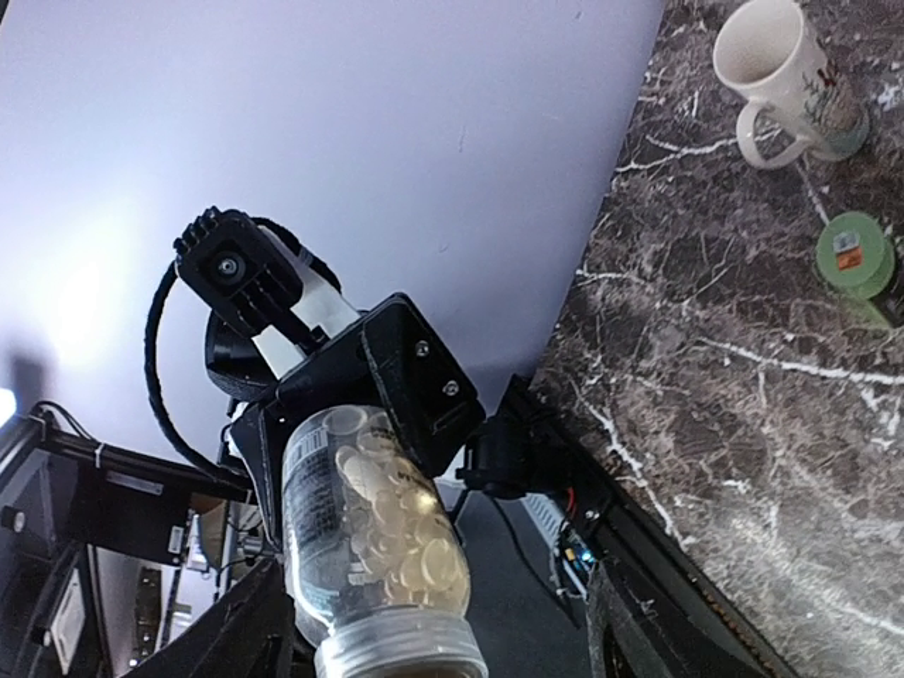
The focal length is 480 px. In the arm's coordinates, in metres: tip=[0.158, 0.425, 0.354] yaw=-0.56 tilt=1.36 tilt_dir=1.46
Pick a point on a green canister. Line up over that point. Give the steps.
Green canister: pixel (855, 254)
Where the gripper would land: (889, 541)
Offset right in the image ≈ 0.076 m (measured in the arm's xy plane; from this camera angle, the point appears left of the landing spot)
Offset up in the image ≈ 0.152 m
Image right, in the arm's axes = (cos(yaw), sin(yaw)) = (cos(-0.56), sin(-0.56)) = (0.847, -0.531)
Image up, in the arm's axes = (-sin(yaw), cos(yaw)) = (0.531, 0.847)
Move = offset right · image right + offset up · image up = 0.076 · (0.847, -0.531) + 0.152 · (0.531, 0.847) = (0.145, 0.088) m
New position = tip + move = (0.158, 0.425) + (0.145, 0.088) = (0.303, 0.513) m
Length of the move = √(0.145² + 0.088²) = 0.170 m
Lined up to begin with (within 0.02 m)? 0.170 ≥ 0.02, so no
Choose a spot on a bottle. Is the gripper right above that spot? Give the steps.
Bottle: pixel (377, 582)
Where the gripper would land: (889, 541)
Offset right in the image ≈ -0.015 m
Offset up in the image ≈ 0.002 m
Image right, in the arm's axes = (cos(yaw), sin(yaw)) = (cos(-0.56), sin(-0.56)) = (0.847, -0.531)
Image up, in the arm's axes = (-sin(yaw), cos(yaw)) = (0.531, 0.847)
Move = offset right · image right + offset up · image up = -0.015 · (0.847, -0.531) + 0.002 · (0.531, 0.847) = (-0.012, 0.010) m
New position = tip + move = (0.158, 0.425) + (-0.012, 0.010) = (0.146, 0.435) m
Length of the move = √((-0.012)² + 0.010²) = 0.016 m
Lined up (within 0.02 m)? 0.016 < 0.02, so yes
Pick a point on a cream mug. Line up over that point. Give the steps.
Cream mug: pixel (770, 57)
Where the gripper would land: (889, 541)
Offset right in the image ≈ 0.130 m (measured in the arm's xy plane; from this camera angle, the point appears left of the landing spot)
Offset up in the image ≈ 0.346 m
Image right, in the arm's axes = (cos(yaw), sin(yaw)) = (cos(-0.56), sin(-0.56)) = (0.847, -0.531)
Image up, in the arm's axes = (-sin(yaw), cos(yaw)) = (0.531, 0.847)
Move = offset right · image right + offset up · image up = 0.130 · (0.847, -0.531) + 0.346 · (0.531, 0.847) = (0.294, 0.224) m
New position = tip + move = (0.158, 0.425) + (0.294, 0.224) = (0.452, 0.649) m
Length of the move = √(0.294² + 0.224²) = 0.370 m
Lined up to begin with (within 0.02 m)? 0.370 ≥ 0.02, so no
